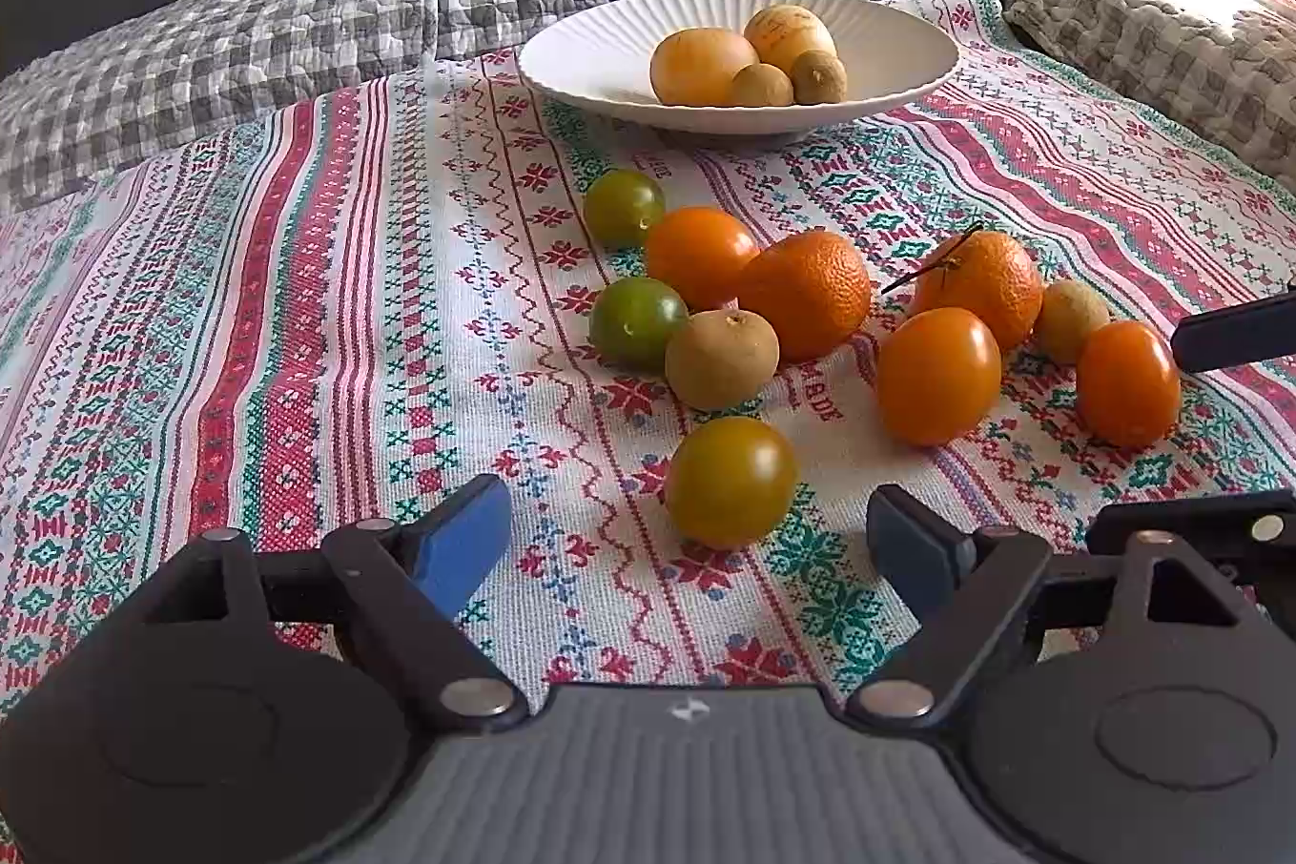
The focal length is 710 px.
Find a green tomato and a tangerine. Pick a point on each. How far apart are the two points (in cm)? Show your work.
Green tomato: at (632, 322), depth ≈ 19.0 cm
Tangerine: at (812, 288), depth ≈ 18.5 cm
Difference across the image ≈ 4.8 cm
Depth difference = 19.0 - 18.5 = 0.5 cm
Total distance = √(difference across the image² + depth difference²) = √(4.8² + 0.5²) = 4.8 cm
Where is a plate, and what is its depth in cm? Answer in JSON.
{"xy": [590, 59], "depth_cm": 34.5}
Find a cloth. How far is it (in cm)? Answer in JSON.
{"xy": [319, 314], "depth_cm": 22.0}
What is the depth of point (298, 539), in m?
0.15
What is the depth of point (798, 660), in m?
0.13
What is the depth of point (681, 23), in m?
0.39
